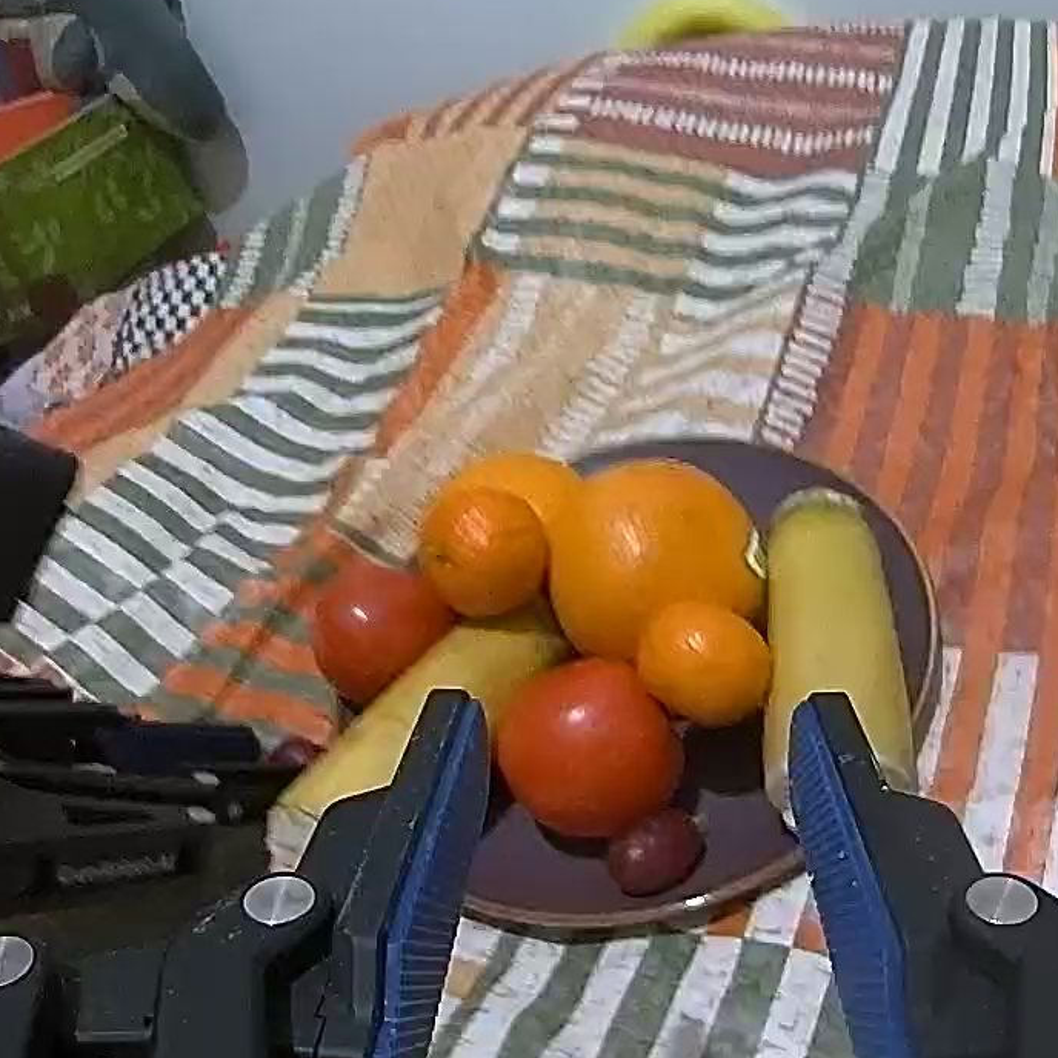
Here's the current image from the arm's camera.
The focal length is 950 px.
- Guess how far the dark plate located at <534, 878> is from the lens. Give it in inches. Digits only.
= 9.6
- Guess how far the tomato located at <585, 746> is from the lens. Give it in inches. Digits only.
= 9.3
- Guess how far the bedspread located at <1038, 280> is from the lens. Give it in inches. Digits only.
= 15.7
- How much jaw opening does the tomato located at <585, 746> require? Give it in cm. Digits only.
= 4.5
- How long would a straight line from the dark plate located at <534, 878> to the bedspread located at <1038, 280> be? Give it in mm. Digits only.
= 331
